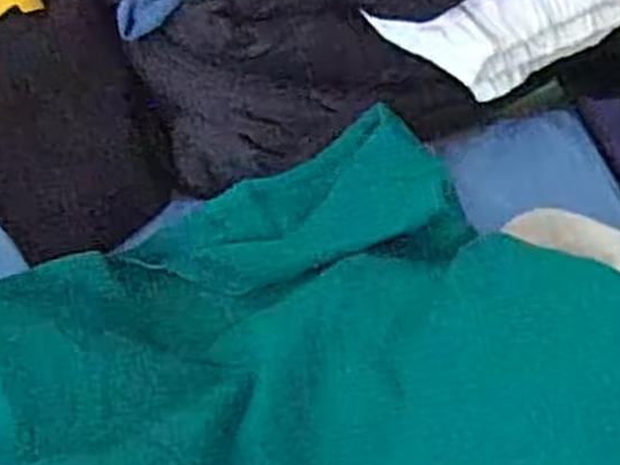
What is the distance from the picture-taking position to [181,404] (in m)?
0.497

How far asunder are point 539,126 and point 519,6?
12.2cm

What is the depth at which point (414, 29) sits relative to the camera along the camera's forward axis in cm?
57.3

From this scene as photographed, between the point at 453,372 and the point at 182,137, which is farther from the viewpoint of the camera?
the point at 182,137

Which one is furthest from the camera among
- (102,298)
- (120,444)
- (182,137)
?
(182,137)

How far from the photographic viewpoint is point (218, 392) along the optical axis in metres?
0.504

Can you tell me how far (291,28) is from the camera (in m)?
0.572

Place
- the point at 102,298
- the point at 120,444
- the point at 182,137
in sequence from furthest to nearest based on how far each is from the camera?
1. the point at 182,137
2. the point at 102,298
3. the point at 120,444

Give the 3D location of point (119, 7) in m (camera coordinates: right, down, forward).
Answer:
(-0.134, -0.158, 0.620)

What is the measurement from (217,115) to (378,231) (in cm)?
12.8

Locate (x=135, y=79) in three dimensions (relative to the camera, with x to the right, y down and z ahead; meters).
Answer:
(-0.122, -0.107, 0.624)

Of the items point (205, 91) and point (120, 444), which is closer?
point (120, 444)

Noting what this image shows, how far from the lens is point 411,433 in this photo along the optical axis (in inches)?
18.75

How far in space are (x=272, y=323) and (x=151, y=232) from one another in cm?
11.4

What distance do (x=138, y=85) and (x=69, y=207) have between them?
99 mm

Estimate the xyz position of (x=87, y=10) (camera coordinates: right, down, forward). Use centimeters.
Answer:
(-16.0, -15.9, 63.2)

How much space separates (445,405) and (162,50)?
0.298 meters

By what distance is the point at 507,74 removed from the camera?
0.600 metres

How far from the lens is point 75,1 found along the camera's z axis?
638 millimetres

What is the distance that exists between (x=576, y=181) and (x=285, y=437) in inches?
11.56

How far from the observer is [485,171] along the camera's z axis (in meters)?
0.648

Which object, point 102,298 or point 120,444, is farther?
point 102,298

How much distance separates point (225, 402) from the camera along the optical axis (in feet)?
1.637
